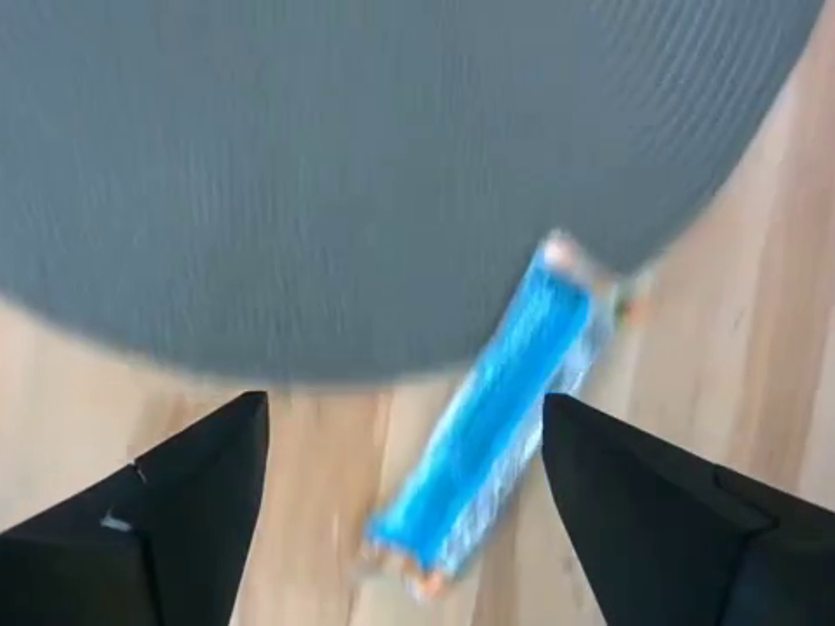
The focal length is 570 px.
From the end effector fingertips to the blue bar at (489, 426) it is 3.8 inches.
